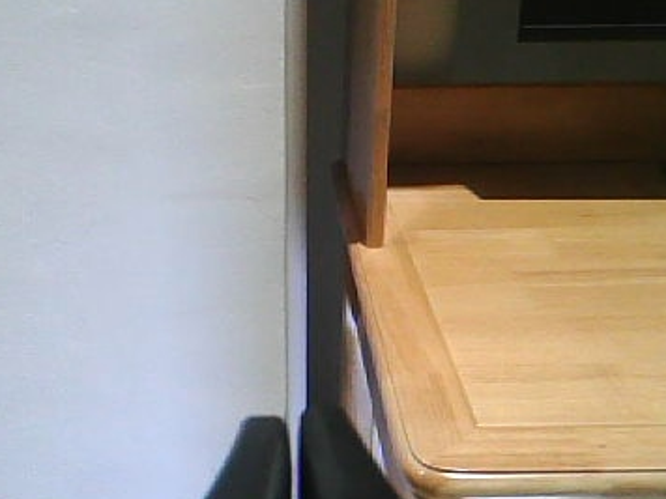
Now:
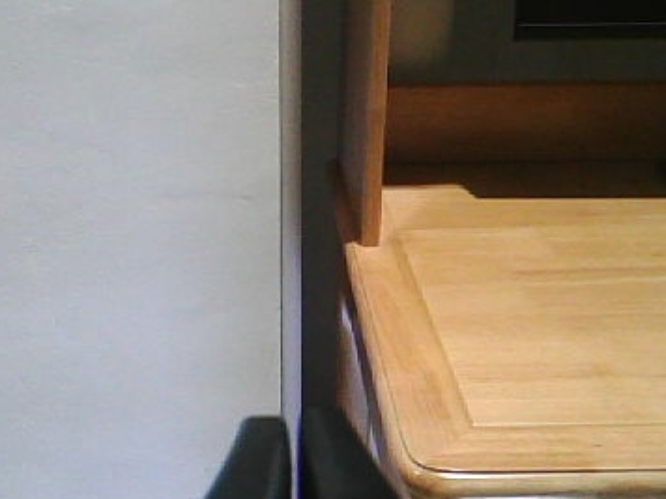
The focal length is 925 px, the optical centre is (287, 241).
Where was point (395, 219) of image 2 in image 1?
[399, 220]
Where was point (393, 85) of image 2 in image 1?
[398, 86]
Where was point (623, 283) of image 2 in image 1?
[628, 284]
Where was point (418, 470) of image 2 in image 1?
[422, 469]
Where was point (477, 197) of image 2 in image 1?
[481, 197]
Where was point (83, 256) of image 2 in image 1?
[88, 257]
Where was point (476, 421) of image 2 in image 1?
[480, 421]
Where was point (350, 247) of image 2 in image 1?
[355, 248]
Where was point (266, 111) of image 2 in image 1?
[271, 112]
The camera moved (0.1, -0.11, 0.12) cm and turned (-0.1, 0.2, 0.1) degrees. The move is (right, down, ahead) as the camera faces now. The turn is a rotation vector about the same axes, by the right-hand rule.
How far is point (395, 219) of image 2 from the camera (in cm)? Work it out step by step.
Match in image 1: (399, 220)
Lens distortion: small
Corrected for the turn = (399, 220) rotated by (0.1, -0.2, -0.1) degrees = (396, 218)
Disparity in x = 396 - 395 = 1 px, too small to triangulate
Depth: about 79.3 cm
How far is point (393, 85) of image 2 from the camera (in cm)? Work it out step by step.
Match in image 1: (398, 86)
Lens distortion: small
Corrected for the turn = (398, 86) rotated by (0.1, -0.2, -0.1) degrees = (394, 84)
Disparity in x = 394 - 393 = 1 px, too small to triangulate
Depth: about 91.0 cm
